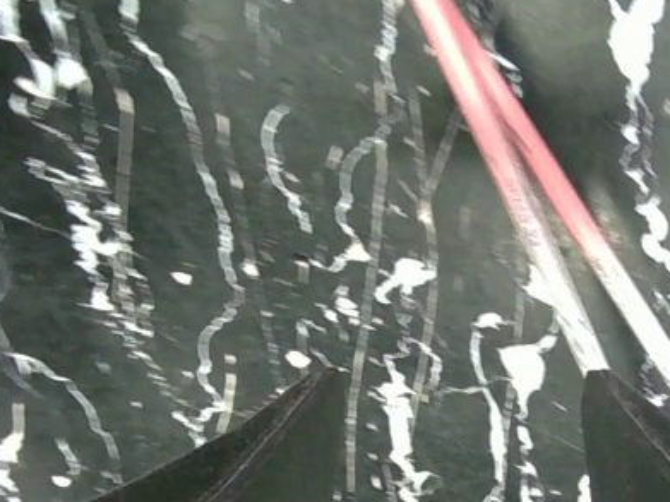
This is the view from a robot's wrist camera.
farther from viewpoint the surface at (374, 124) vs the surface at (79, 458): surface at (79, 458)
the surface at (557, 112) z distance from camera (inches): 8.0
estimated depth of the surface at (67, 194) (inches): 10.8
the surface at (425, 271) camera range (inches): 9.3
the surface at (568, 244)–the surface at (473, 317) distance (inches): 1.6
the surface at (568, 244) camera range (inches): 8.5
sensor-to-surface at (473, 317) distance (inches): 9.3
